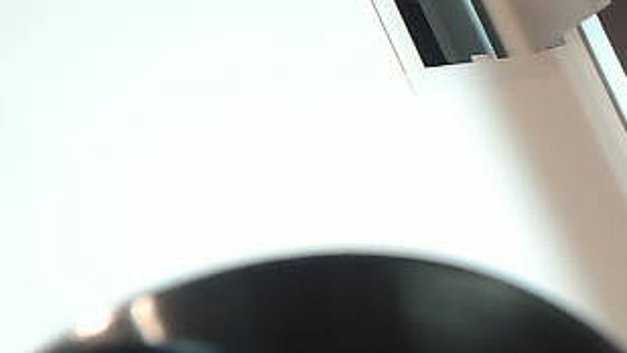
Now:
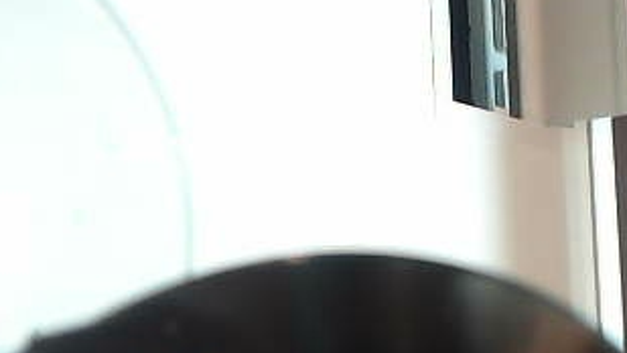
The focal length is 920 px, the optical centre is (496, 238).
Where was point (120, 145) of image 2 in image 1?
[110, 235]
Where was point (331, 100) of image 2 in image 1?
[302, 116]
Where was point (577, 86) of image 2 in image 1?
[549, 1]
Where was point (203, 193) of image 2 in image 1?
[208, 249]
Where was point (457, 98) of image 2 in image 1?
[430, 64]
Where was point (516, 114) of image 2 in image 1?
[501, 53]
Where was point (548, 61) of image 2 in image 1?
out of view
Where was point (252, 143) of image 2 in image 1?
[238, 185]
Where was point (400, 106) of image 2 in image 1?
[375, 95]
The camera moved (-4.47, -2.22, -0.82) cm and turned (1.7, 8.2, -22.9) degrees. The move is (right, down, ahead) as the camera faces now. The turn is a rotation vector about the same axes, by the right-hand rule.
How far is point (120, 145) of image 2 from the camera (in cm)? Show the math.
Same point in image 1: (110, 235)
Lens distortion: small
With the camera's turn undone = (110, 235) rotated by (-1.7, -8.2, 22.9) degrees = (-22, 75)
Parallax in x = -22 - 120 = -142 px
Pixels from centre = -22 - 496 = -518 px
Depth = (focal length * move right - pixels from centre * move ahead) / parallax = (920 * (-4.47) - (-518) * (-0.82)) / (-142) = (-4112.4 - 424.76) / (-142) = -4537.16 / (-142) = 32.0 cm
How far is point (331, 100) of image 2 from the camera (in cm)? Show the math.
Same point in image 1: (302, 116)
Lens distortion: small
With the camera's turn undone = (302, 116) rotated by (-1.7, -8.2, 22.9) degrees = (225, 45)
Parallax in x = 225 - 331 = -106 px
Pixels from centre = 225 - 496 = -271 px
Depth = (focal length * move right - pixels from centre * move ahead) / parallax = (920 * (-4.47) - (-271) * (-0.82)) / (-106) = (-4112.4 - 222.22) / (-106) = -4334.62 / (-106) = 40.9 cm
